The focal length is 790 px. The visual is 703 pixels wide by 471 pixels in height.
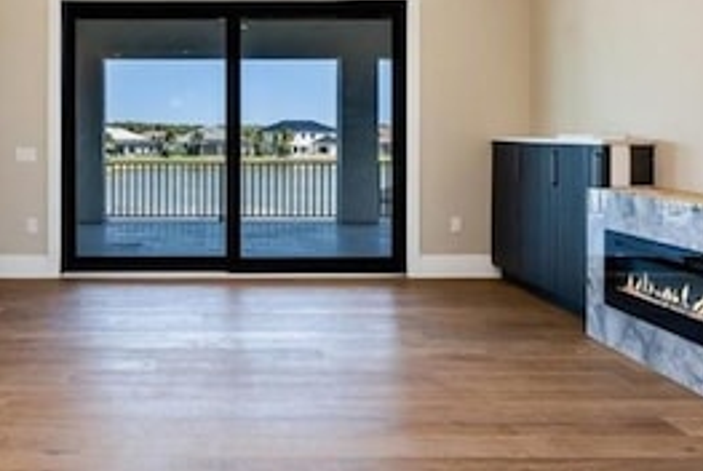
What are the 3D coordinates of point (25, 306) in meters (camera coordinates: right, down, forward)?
(-2.34, 0.51, 5.45)

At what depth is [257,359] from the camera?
4.42 meters

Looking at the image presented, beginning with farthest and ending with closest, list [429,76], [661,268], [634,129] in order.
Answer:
[429,76], [634,129], [661,268]

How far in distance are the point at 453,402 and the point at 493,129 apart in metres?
3.57

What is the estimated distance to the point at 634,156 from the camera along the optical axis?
5179 mm

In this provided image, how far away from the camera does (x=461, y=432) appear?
358 centimetres

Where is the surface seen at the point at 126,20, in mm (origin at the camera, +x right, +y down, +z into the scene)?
(-1941, -1861, 6446)

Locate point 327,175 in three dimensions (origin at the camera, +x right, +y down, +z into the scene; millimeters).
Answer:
(-245, -553, 7075)

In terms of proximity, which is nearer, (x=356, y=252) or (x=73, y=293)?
(x=73, y=293)

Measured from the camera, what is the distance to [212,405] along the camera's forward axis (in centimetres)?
368

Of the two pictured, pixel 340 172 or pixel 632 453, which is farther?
pixel 340 172

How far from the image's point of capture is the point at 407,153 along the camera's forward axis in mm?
6924

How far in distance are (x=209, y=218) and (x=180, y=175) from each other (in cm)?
46

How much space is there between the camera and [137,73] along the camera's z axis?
658 centimetres

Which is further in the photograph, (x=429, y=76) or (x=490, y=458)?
(x=429, y=76)

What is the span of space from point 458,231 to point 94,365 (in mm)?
3723

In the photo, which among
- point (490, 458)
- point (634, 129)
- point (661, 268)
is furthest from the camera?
point (634, 129)

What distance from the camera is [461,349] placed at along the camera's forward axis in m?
4.88

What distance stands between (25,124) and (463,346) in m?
3.92

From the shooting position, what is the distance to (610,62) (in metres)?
5.75

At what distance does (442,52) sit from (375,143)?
97cm

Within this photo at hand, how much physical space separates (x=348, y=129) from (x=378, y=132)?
0.26 m

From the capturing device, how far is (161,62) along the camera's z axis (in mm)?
6591
